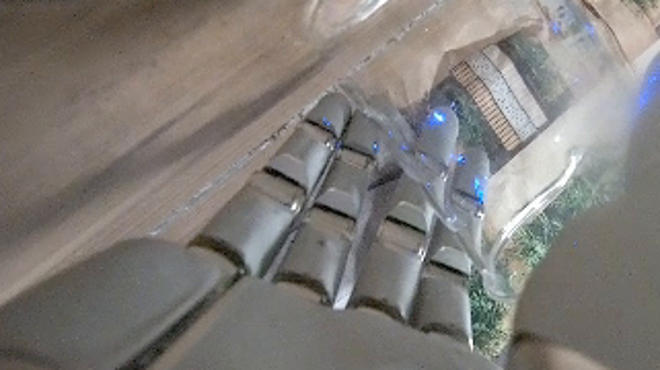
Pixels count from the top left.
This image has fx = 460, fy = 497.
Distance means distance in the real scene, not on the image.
Straight-line distance, the point at x=258, y=17 to the point at x=120, y=5: 4.1 cm.
The point at x=110, y=206 appears at a camera distance of 15.7 cm.
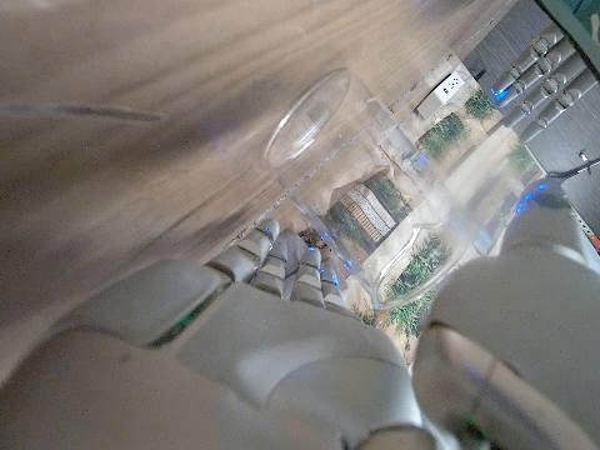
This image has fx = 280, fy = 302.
Straight-line distance, the point at x=451, y=156 to the point at x=275, y=79: 79.8 cm.
The point at x=181, y=254 appears at a camera distance of 17.1 cm.
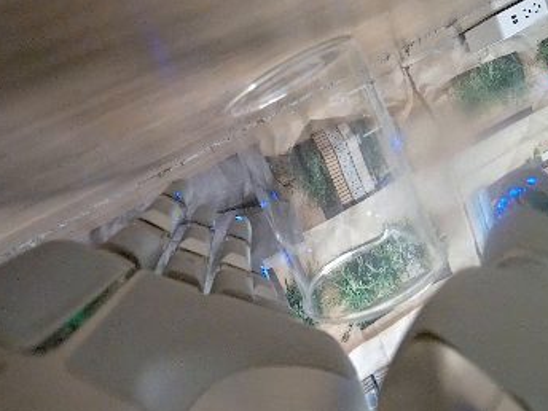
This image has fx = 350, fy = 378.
Straight-line distance, the point at x=152, y=148 to the point at x=69, y=177: 3.8 cm.
The point at x=348, y=29 appears at a camera distance of 13.6 cm.
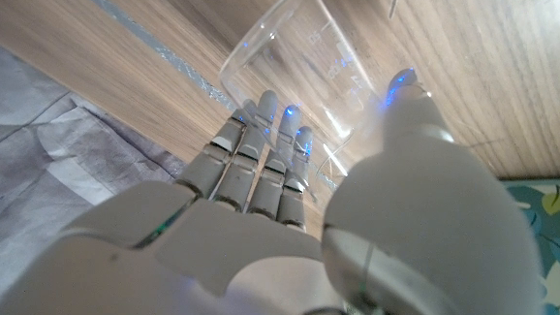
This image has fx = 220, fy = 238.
Straight-line distance, the point at x=95, y=104 to the point at x=502, y=25: 53.4 cm.
The point at x=95, y=104 appears at a camera distance of 38.6 cm.
